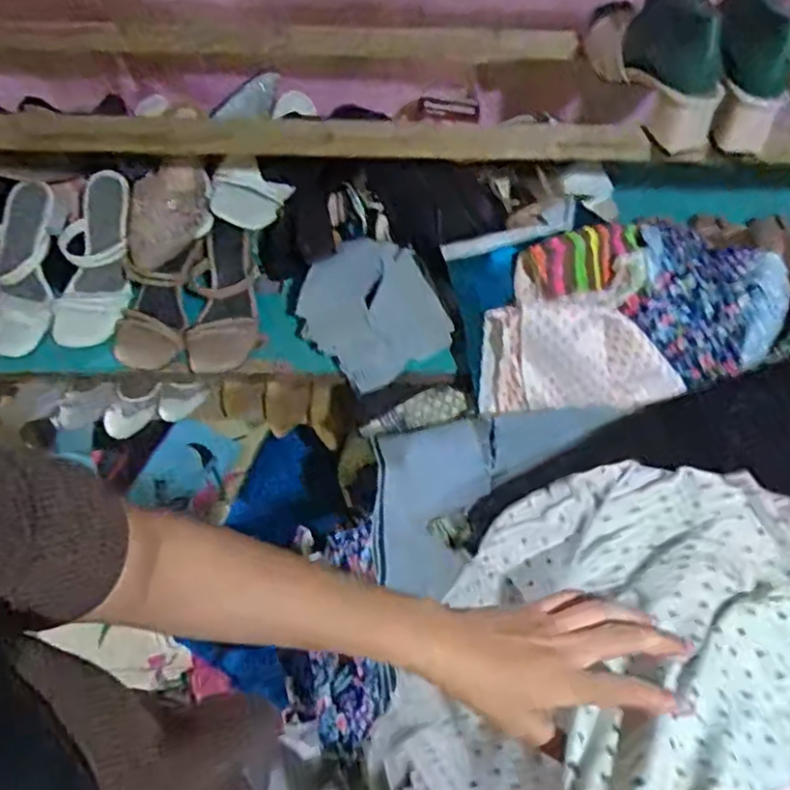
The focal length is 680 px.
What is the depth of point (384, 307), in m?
0.83
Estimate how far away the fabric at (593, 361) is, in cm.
77.3
